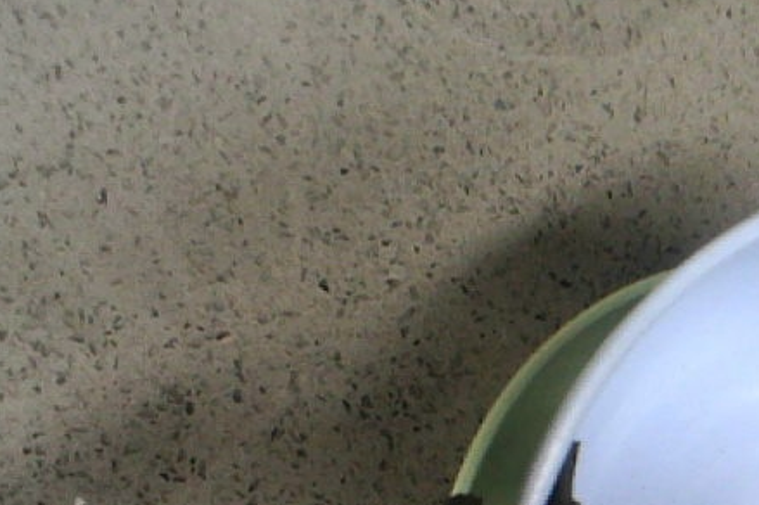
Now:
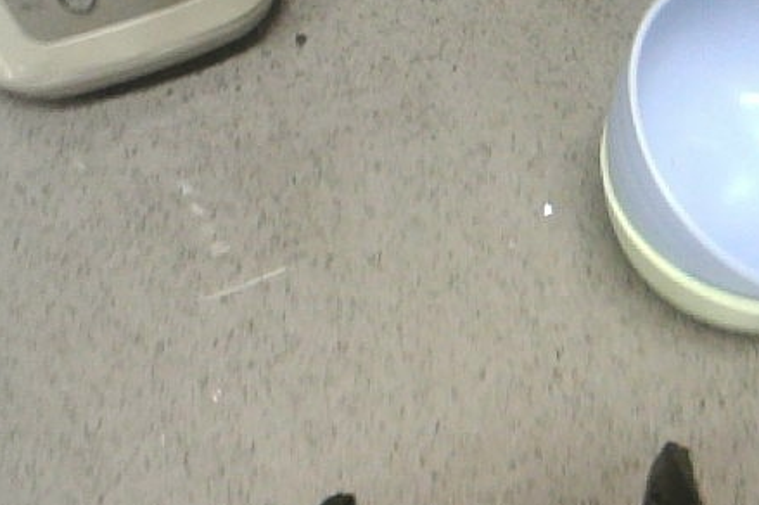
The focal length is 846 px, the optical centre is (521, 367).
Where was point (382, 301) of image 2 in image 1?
out of view
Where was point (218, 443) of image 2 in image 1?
out of view
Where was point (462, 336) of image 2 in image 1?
out of view
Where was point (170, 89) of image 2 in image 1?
out of view
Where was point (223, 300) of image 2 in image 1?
out of view
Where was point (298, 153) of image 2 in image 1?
out of view
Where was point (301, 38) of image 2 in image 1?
out of view
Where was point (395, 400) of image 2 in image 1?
out of view
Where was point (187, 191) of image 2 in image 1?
out of view
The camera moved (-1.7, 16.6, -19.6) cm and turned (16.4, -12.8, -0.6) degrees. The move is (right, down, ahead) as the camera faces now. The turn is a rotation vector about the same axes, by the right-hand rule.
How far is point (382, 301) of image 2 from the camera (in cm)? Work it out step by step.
In image 1: out of view, so can't triangulate
Depth ≈ 35.6 cm
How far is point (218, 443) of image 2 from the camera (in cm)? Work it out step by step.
In image 1: out of view, so can't triangulate
Depth ≈ 32.8 cm
